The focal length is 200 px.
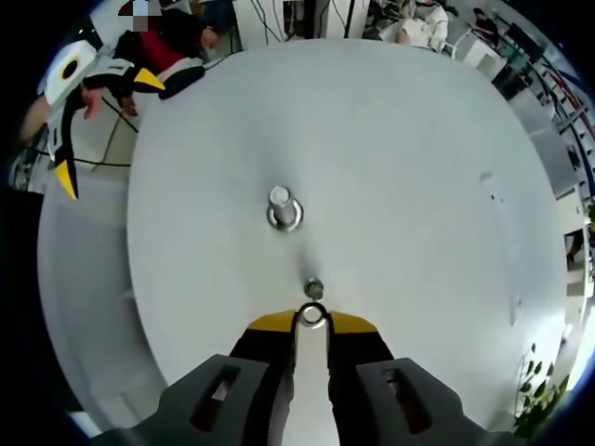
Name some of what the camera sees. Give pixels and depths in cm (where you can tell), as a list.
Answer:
- small bolt (315, 289): 18.8 cm
- large bolt (284, 209): 15.1 cm
- small washer (313, 315)

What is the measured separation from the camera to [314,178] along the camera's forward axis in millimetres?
220

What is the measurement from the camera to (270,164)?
224 millimetres

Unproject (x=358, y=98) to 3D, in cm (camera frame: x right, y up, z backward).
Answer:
(8.4, 20.2, -25.3)

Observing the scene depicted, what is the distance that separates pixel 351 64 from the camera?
0.915 feet

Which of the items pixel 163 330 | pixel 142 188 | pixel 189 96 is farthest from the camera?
pixel 189 96

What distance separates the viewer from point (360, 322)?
3.58 inches

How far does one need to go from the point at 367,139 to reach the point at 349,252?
0.15 meters

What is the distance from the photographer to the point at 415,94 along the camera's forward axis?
0.26 meters

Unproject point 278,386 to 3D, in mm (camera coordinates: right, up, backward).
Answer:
(-9, -52, -49)

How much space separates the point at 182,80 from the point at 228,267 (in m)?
0.37

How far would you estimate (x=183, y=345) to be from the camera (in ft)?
0.57

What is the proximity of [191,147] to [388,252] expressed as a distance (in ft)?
0.96

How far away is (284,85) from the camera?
0.26m

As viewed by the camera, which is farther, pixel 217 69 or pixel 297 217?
pixel 217 69

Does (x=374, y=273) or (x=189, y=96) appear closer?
(x=374, y=273)

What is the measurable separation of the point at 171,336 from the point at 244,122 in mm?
302

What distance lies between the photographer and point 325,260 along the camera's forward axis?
0.654ft
